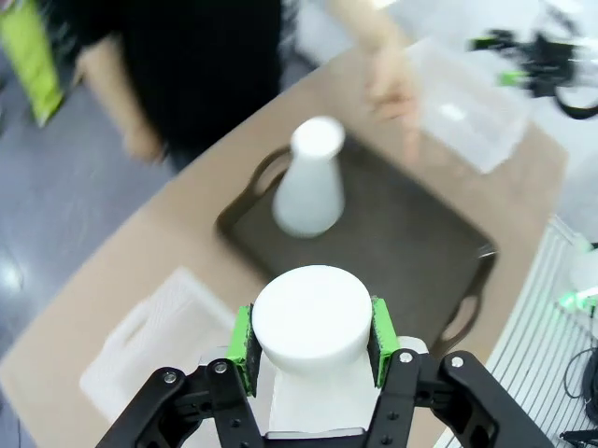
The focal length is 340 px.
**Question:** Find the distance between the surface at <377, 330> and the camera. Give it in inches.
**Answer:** Approx. 4.8 inches.

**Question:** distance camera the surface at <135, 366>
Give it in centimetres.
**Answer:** Approx. 42.1 centimetres.

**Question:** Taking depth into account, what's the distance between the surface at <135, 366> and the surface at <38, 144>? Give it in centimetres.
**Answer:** Approx. 189.4 centimetres.

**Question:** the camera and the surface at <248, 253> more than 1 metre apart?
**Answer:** No.

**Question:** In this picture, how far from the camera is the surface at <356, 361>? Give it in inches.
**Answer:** Approx. 5.2 inches.

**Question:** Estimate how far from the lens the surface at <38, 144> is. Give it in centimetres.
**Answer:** Approx. 156.9 centimetres.

